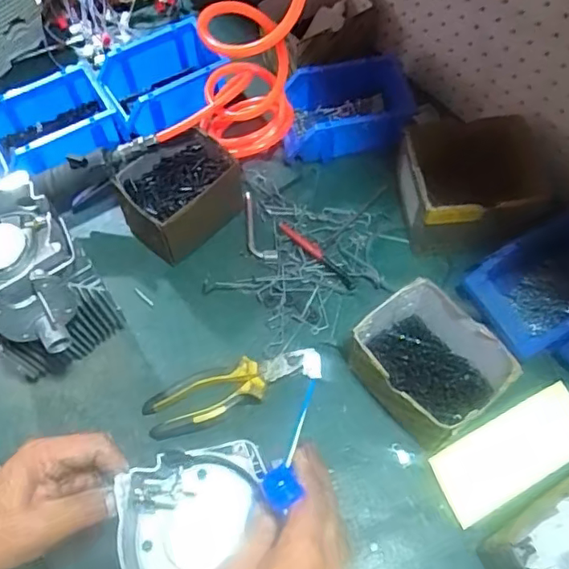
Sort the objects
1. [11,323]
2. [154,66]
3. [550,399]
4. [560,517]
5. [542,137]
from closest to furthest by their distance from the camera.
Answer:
1. [11,323]
2. [560,517]
3. [550,399]
4. [542,137]
5. [154,66]

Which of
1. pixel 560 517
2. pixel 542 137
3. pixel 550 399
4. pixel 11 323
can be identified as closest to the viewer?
pixel 11 323

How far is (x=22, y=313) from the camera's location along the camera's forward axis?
0.501m

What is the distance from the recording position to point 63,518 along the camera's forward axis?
0.402 metres

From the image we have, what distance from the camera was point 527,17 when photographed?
0.648 m

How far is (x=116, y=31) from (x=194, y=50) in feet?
0.613

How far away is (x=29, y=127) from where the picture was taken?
81.4cm

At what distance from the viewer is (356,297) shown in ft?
2.318

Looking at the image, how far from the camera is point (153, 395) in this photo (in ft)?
2.159

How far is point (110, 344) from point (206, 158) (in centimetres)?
26.7

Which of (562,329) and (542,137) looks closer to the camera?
(562,329)

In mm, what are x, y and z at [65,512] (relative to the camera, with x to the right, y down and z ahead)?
(-156, 162, 403)

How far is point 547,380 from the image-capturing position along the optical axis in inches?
25.52

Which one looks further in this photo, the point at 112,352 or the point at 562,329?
the point at 112,352

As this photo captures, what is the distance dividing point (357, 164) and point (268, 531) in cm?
54.8

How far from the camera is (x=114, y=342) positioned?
0.695 meters

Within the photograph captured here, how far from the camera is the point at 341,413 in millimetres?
645

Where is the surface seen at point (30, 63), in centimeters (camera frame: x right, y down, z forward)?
(-41.6, -36.1, 92.6)

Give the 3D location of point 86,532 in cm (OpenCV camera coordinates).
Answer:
(-20.3, 25.3, 57.8)

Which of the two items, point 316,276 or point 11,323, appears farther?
point 316,276

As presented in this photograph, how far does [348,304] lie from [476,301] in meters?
0.153

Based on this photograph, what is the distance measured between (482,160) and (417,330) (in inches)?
9.43

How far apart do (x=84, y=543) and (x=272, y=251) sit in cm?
39.4
